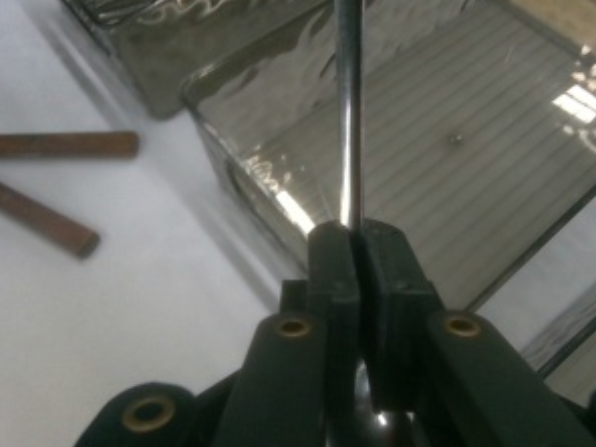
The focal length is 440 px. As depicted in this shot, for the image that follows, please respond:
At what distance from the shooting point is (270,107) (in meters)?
0.25

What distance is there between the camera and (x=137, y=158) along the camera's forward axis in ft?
0.90

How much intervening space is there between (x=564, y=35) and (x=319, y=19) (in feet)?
0.64

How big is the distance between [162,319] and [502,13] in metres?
0.31

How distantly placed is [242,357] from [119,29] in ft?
0.57

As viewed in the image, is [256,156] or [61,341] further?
[256,156]

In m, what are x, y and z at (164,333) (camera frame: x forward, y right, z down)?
(0.226, -0.068, 0.056)

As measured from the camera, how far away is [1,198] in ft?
0.84

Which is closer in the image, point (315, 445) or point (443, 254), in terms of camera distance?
point (315, 445)

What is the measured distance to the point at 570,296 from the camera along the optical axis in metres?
0.22

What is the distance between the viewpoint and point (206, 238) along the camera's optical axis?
248 millimetres

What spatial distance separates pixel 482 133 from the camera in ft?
0.88

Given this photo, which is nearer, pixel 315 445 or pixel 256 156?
pixel 315 445

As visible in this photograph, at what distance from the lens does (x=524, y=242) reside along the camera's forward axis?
23.6 centimetres

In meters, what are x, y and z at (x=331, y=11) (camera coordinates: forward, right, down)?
(0.226, 0.017, -0.110)

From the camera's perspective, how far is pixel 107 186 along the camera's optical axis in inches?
10.44

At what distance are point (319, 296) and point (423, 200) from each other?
0.620ft

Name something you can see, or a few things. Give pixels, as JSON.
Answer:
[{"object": "thin metal utensil", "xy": [349, 105]}]
